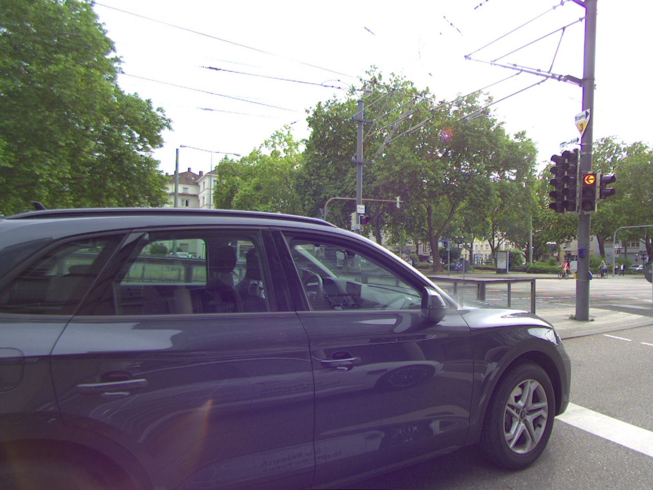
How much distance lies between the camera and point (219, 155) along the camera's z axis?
66.0 m

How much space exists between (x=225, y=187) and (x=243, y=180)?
4.92 m

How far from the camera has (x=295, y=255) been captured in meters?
3.45

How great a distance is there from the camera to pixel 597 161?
69846mm

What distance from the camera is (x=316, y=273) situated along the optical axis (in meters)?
3.66

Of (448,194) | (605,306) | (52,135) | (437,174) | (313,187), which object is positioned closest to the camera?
(605,306)

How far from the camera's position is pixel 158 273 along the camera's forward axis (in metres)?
2.01

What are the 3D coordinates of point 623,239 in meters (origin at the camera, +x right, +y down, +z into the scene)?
(51.87, -0.90, 67.46)

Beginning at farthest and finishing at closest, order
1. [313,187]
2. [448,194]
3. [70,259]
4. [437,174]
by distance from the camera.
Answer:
[313,187], [448,194], [437,174], [70,259]

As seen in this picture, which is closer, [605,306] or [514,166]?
[605,306]

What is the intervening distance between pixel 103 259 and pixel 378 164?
36874 millimetres

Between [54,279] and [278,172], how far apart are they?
53.7 meters

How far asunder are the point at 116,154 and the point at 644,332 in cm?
3295

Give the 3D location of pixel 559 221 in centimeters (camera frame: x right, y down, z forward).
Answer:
(4156, -407, 6931)

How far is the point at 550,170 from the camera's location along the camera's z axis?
9.13m

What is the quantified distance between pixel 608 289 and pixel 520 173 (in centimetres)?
2766

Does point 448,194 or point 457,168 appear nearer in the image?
point 457,168

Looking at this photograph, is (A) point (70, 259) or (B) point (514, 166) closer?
(A) point (70, 259)

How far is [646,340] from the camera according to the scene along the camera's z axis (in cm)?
660

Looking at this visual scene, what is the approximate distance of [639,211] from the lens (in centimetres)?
6028

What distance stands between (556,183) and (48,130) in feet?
90.2

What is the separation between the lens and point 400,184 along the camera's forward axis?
128 ft

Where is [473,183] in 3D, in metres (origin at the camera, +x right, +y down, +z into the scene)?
(12.99, -5.26, 34.82)
